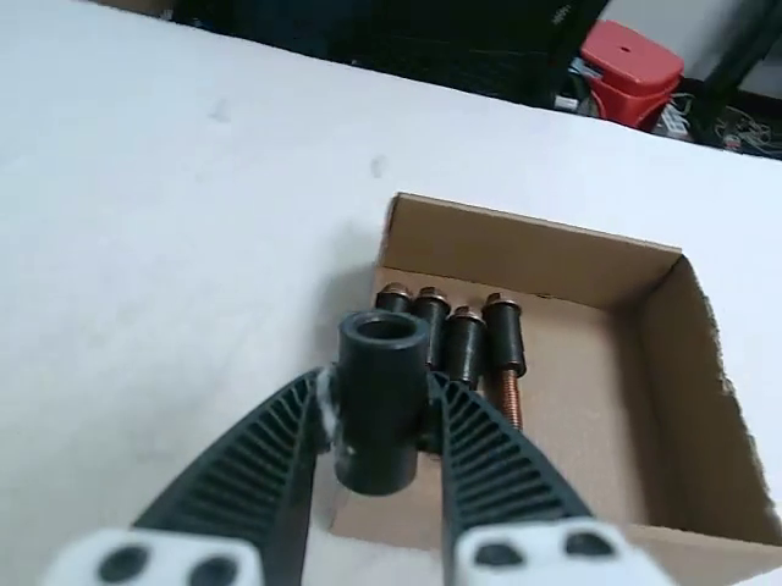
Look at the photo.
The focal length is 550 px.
Could you tell me how long the black sleeve is in the real world?
4.3 cm
Determine the physical width of the black sleeve.
2.2 cm
Seen from the camera, which is farther off, the black sleeve or the cardboard box?
the cardboard box
what's the real distance the cardboard box seen at (x=665, y=287) to the red container seen at (x=631, y=68)
122.0 cm
distance camera the red container
132.0 cm
